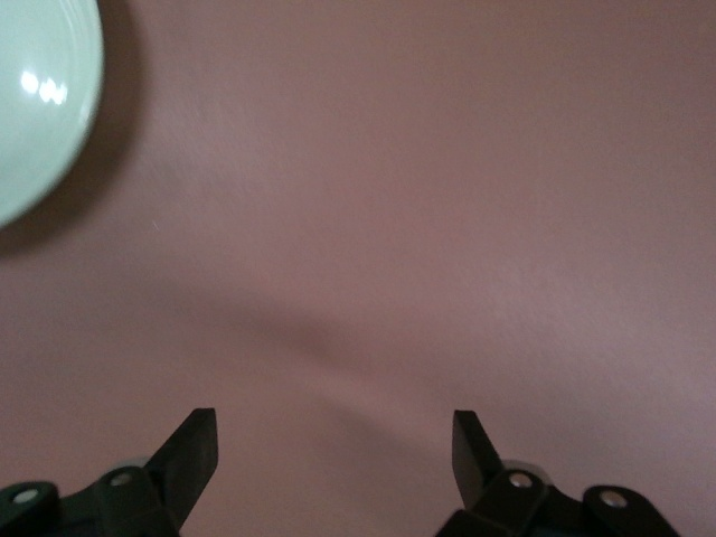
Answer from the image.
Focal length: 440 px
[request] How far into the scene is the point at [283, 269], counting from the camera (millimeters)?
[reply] around 238 mm
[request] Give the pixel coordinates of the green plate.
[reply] [35, 101]
